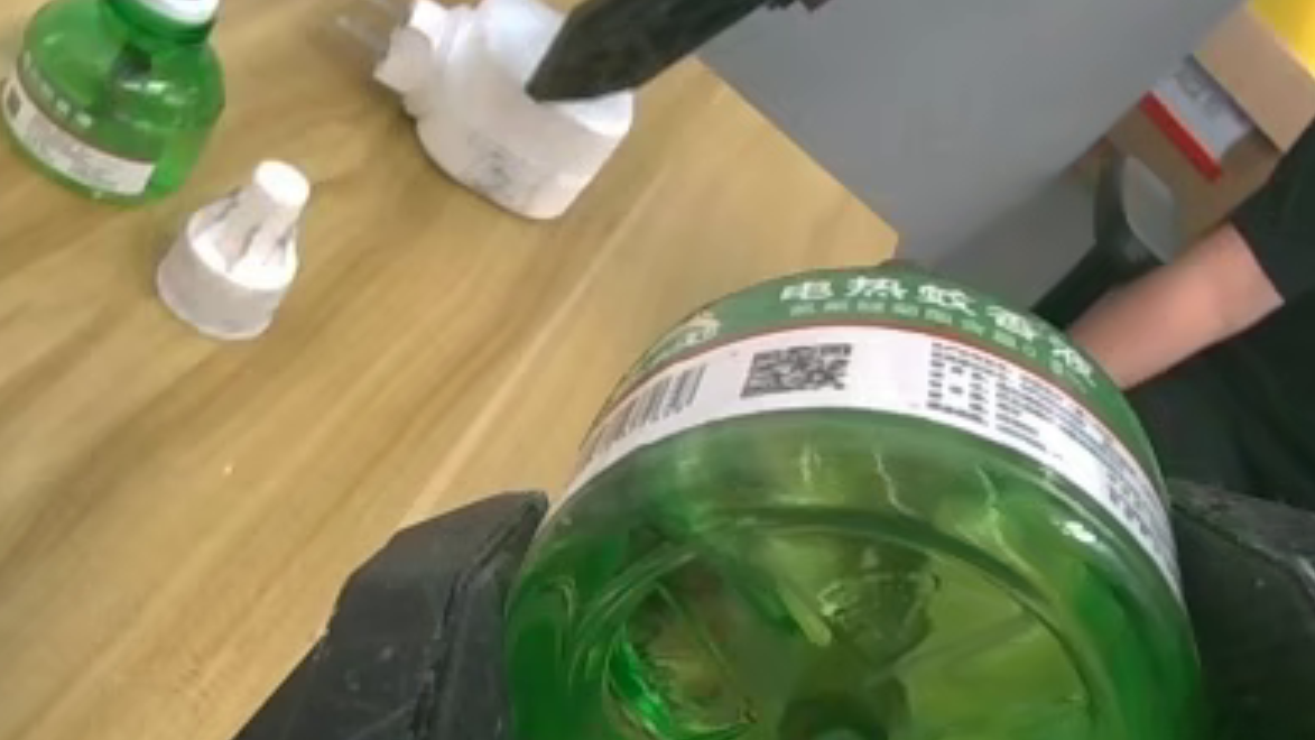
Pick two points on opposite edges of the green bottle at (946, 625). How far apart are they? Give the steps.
Real size ≈ 4.2 cm
Endpoints: (506, 625), (1188, 625)
Size in pixels = 1188 − 506 = 682 px
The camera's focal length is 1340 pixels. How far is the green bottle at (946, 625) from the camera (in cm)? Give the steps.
Distance = focal length × real size / size in pixels = 1340 × 4.2 / 682 = 8.3 cm
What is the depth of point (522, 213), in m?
0.408
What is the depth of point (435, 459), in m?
0.320
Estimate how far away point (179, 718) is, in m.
0.239
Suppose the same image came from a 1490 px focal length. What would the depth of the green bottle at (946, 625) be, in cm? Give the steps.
Distance = focal length × real size / size in pixels = 1490 × 4.2 / 682 = 9.2 cm
